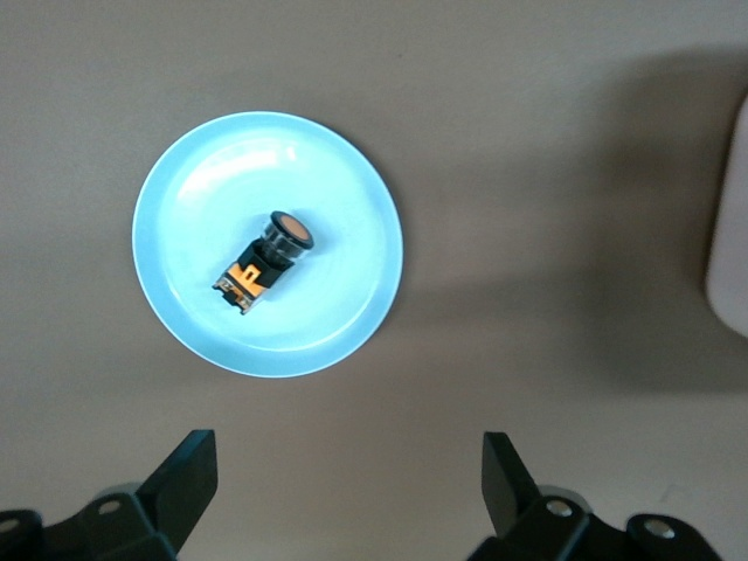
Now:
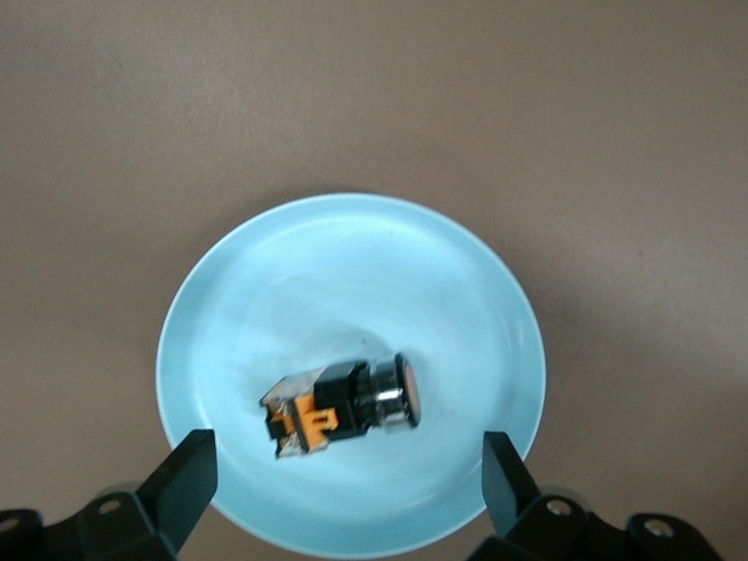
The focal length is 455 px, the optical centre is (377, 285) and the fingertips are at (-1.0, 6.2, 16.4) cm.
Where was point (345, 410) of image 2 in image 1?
[259, 261]
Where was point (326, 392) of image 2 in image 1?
[243, 257]
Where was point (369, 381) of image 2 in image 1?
[264, 240]
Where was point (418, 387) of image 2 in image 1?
[306, 225]
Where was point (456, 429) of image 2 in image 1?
[358, 245]
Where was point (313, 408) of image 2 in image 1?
[241, 271]
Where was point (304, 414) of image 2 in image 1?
[239, 277]
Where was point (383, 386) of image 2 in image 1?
[272, 237]
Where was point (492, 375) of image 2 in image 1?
[356, 195]
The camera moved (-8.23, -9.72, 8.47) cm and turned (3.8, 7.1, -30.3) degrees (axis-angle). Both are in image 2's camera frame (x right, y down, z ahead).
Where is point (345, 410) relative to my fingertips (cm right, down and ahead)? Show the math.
Match in image 1: (259, 261)
Lens distortion: small
Without the rotation = (259, 261) rotated by (-3.8, -7.1, 30.3) degrees = (222, 217)
Shift in y = 217 − 410 = -193 px
Pixels from centre = 217 − 285 = -68 px
Depth = (focal length × move down − pixels from centre × move ahead) / shift = (455 × (-9.72) − (-68) × 8.47) / (-193) = (-4422.6 − (-575.96)) / (-193) = -3846.64 / (-193) = 19.9 cm
Right of the camera = (x − centre x) × depth / focal length = (345 − 377) × 19.9 / 455 = -1.4 cm
Down from the camera = (y − centre y) × depth / focal length = (410 − 285) × 19.9 / 455 = 5.5 cm
Offset = (right, down, depth) − fingertips = (-1.4, 5.5, 19.9) − (-1.0, 6.2, 16.4) = (-0.4, -0.7, 3.5) cm
If I closed now, would that point be between the fingertips? no
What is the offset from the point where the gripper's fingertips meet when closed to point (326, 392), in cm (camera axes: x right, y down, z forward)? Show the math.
Match in image 1: (243, 257)
Lens distortion: small
Without the rotation = (243, 257) rotated by (-3.8, -7.1, 30.3) degrees = (209, 204)
Shift in y = 204 − 392 = -188 px
Pixels from centre = 204 − 285 = -81 px
Depth = (focal length × move down − pixels from centre × move ahead) / shift = (455 × (-9.72) − (-81) × 8.47) / (-188) = (-4422.6 − (-686.07)) / (-188) = -3736.53 / (-188) = 19.9 cm
Right of the camera = (x − centre x) × depth / focal length = (326 − 377) × 19.9 / 455 = -2.2 cm
Down from the camera = (y − centre y) × depth / focal length = (392 − 285) × 19.9 / 455 = 4.7 cm
Offset = (right, down, depth) − fingertips = (-2.2, 4.7, 19.9) − (-1.0, 6.2, 16.4) = (-1.2, -1.5, 3.5) cm
If I closed now, would that point be between the fingertips? no
